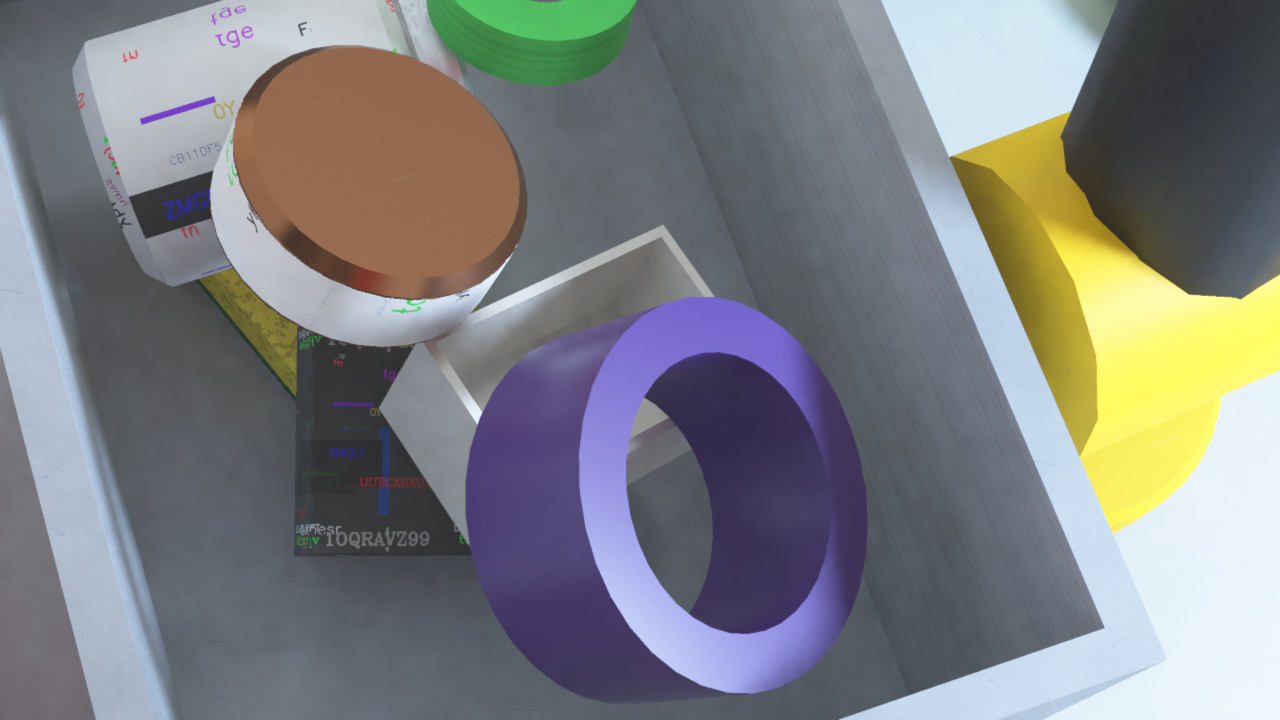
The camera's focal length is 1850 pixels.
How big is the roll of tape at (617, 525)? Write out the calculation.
True span ≈ 11.6 cm
Endpoints: (475, 566), (858, 456)
Apparent span = √((858 - 475)² + (566 - 456)²) = 398 px
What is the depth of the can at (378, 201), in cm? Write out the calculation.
True span ≈ 8.2 cm
Endpoints: (227, 139), (509, 256)
Apparent span = √((509 - 227)² + (256 - 139)²) = 305 px
Depth = focal length × true span / apparent span = 1850 × 8.2 / 305 = 49.7 cm
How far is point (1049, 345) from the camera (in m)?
0.541
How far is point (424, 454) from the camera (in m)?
0.562
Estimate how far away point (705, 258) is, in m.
0.686
